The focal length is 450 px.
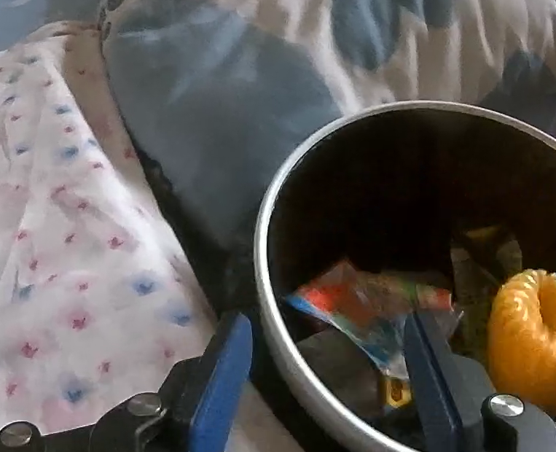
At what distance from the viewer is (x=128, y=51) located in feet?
0.99

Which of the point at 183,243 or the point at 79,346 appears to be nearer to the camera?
the point at 79,346

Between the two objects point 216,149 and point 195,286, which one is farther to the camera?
point 216,149

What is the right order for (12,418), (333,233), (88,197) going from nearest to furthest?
1. (12,418)
2. (88,197)
3. (333,233)

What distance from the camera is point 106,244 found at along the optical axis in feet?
0.66

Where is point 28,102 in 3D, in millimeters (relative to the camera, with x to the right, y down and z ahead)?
(-178, -84, 274)

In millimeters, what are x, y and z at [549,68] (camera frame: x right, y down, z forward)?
(245, -143, 337)

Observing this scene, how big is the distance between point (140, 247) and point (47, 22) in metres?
0.52

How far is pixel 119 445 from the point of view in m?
0.07

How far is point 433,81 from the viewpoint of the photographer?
12.27 inches

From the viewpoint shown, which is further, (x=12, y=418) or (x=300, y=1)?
(x=300, y=1)

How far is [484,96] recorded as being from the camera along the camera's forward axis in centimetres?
32.8

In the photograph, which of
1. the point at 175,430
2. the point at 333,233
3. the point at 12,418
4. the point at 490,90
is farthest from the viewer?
the point at 490,90

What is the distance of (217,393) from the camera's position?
90 mm

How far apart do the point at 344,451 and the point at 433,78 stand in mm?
268

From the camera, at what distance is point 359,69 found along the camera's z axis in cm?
29.8

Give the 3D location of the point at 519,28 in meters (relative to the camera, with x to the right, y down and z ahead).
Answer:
(0.202, -0.167, 0.314)

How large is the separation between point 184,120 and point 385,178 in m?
0.13

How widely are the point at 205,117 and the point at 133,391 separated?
18.1cm

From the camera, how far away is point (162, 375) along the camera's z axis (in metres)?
0.17

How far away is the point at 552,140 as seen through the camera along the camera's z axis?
0.22 meters

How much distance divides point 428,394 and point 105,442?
0.07 metres

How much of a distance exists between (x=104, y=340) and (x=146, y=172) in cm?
15.4
